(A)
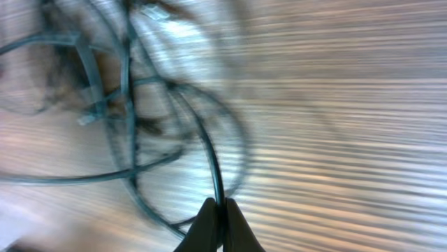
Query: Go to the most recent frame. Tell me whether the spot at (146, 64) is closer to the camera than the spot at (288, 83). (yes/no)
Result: No.
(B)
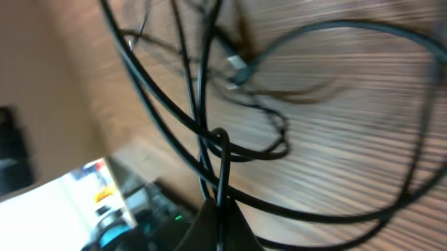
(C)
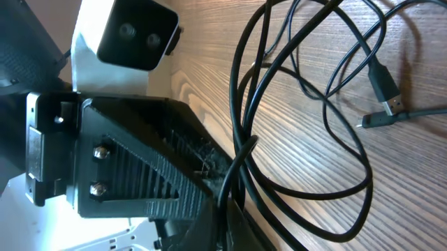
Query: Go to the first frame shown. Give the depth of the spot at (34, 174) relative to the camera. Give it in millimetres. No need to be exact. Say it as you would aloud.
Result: Two hundred seventy-one millimetres.
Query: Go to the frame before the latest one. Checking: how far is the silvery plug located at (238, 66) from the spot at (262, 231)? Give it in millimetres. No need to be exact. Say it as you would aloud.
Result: Two hundred sixteen millimetres.
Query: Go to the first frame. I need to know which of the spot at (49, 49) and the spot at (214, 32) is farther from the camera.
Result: The spot at (49, 49).
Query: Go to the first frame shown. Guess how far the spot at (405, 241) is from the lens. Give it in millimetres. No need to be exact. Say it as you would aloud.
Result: One hundred forty millimetres.
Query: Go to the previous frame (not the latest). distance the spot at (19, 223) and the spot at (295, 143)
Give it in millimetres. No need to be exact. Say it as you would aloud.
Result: Two thousand five hundred millimetres.
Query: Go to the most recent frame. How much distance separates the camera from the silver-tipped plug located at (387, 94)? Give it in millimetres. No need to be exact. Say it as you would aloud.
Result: One hundred seventy-four millimetres.
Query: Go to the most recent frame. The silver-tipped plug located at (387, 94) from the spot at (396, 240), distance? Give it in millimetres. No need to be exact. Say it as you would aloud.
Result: One hundred twenty-six millimetres.
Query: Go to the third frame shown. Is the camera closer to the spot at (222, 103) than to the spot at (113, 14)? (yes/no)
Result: No.
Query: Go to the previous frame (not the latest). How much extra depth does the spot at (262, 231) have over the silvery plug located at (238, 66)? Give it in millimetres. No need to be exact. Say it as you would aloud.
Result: Ninety-four millimetres.
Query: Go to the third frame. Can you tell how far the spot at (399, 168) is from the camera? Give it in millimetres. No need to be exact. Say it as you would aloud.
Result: One hundred eighty-three millimetres.
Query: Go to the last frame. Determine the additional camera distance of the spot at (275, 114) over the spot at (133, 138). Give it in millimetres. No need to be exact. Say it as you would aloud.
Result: Two hundred nine millimetres.
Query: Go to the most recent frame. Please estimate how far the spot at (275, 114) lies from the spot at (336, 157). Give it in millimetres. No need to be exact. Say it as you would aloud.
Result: One hundred four millimetres.
